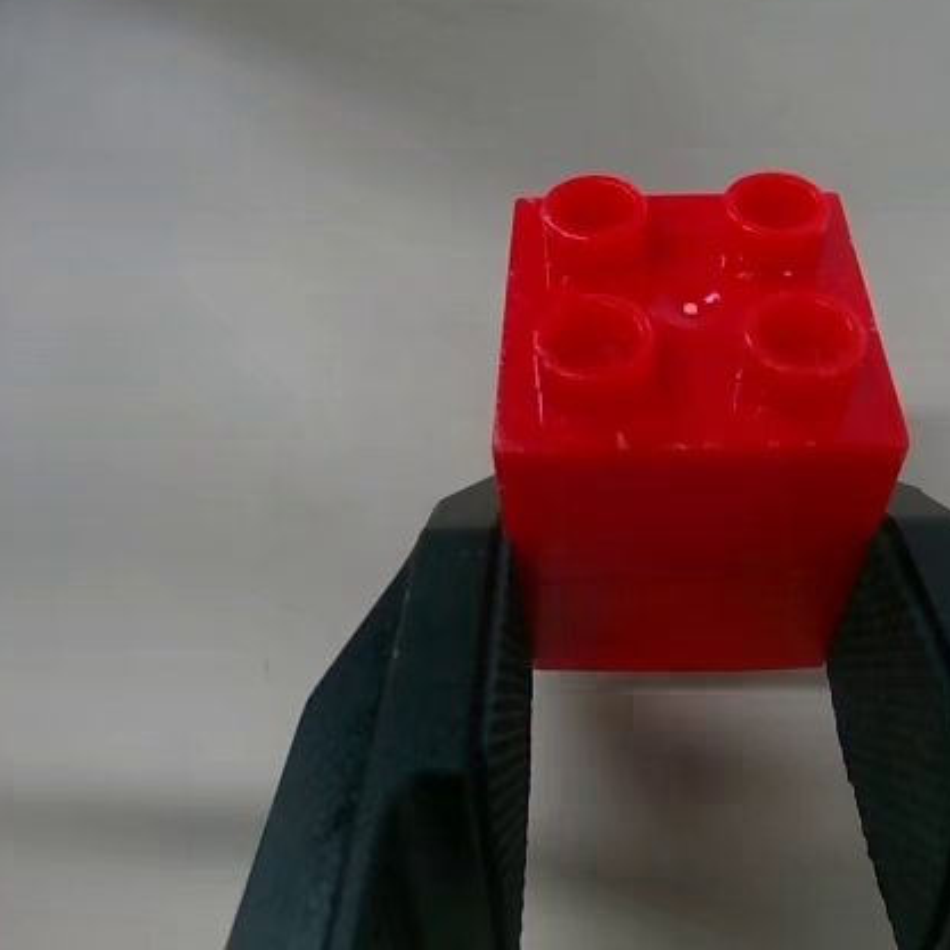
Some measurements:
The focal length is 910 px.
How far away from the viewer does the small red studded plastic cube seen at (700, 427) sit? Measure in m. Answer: 0.069 m.
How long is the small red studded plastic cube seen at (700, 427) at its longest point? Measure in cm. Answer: About 4.5 cm, I think.
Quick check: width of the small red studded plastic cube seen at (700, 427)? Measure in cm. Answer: Close to 3.1 cm.
